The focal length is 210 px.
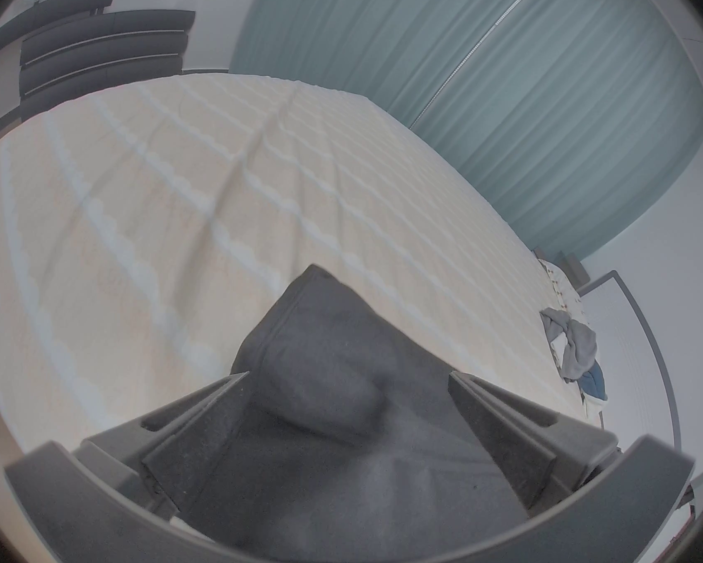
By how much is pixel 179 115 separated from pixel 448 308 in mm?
443

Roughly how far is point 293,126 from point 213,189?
0.769 ft

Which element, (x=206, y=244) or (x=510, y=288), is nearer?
(x=206, y=244)

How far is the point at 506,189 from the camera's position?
1.201 m

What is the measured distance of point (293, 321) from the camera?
0.137 meters

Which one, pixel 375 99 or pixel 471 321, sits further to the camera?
pixel 375 99

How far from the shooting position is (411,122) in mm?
1157

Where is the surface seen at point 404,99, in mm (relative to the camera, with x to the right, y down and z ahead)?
(344, -1141, 1072)

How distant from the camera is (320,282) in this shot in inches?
6.57

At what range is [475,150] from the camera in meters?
1.124

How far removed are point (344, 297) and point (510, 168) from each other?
1593 mm

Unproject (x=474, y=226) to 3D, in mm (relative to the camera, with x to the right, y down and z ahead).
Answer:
(346, -151, 545)

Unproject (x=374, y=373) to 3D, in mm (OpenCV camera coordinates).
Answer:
(17, 66, 148)

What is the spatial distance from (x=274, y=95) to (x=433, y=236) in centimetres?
45.1

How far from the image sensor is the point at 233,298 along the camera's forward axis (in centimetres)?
13.6

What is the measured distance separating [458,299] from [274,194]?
0.279 metres

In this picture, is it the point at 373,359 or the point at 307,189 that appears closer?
the point at 373,359

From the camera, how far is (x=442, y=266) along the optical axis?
0.317 metres

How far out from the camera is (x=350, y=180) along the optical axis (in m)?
0.302

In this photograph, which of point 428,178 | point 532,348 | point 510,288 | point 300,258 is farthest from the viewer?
point 428,178

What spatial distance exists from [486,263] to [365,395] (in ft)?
1.474

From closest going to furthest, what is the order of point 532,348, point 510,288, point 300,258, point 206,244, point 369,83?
point 206,244 → point 300,258 → point 532,348 → point 510,288 → point 369,83

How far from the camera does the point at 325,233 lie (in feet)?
0.712
